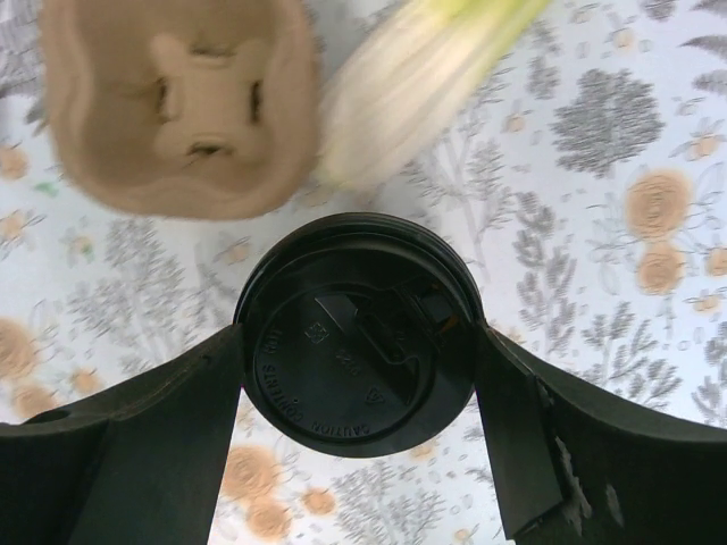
Between the takeout coffee @ x=358, y=334 and the spot at pixel x=709, y=304, what's the distance, in centimeters? Leave out the unit.
Answer:
26.1
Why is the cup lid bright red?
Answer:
The cup lid is actually black, not red.
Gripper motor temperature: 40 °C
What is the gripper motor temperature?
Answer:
The gripper motor temperature is 40 °C.
Find the depth of the takeout coffee @ x=358, y=334. I need it in centimeters. Leave out the unit.
Answer:
14.6
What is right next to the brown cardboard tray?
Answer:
A white and green vegetable
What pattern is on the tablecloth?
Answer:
Plants and flowers
what depth is the spot at pixel x=197, y=154 at
I need it in centimeters. Leave out the unit.
Answer:
21.6
